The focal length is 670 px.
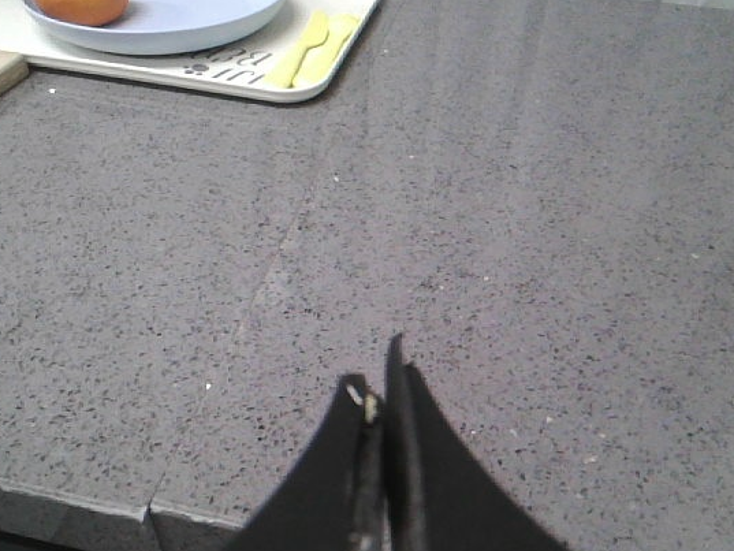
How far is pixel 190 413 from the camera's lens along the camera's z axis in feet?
0.944

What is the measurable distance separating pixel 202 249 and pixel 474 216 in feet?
0.517

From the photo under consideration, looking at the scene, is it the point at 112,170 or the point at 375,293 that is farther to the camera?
the point at 112,170

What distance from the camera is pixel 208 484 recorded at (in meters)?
0.264

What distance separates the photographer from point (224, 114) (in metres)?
0.474

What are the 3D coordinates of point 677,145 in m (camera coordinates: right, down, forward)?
(0.216, -0.091, 0.467)

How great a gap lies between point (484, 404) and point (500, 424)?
0.012 metres

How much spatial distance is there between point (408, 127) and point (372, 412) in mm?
395

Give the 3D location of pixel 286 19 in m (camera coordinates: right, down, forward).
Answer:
(-0.074, -0.234, 0.608)

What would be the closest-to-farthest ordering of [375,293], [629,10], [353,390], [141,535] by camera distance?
[353,390] → [141,535] → [375,293] → [629,10]

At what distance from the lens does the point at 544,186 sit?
1.393 ft

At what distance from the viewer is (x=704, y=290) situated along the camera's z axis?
356 millimetres

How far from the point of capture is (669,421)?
29.4 cm

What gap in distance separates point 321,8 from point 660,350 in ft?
1.505

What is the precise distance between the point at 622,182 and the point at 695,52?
0.244 m

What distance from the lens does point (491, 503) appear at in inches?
2.99

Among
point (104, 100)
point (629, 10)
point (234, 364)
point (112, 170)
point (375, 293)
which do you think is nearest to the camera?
point (234, 364)

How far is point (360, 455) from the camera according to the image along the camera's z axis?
88 millimetres

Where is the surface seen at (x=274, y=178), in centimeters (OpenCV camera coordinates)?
(-5.8, -6.1, 41.8)

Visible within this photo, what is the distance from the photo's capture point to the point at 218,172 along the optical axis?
0.419 metres

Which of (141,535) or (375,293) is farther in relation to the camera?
(375,293)

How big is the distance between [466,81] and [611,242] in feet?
0.688

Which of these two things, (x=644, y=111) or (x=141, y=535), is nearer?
(x=141, y=535)
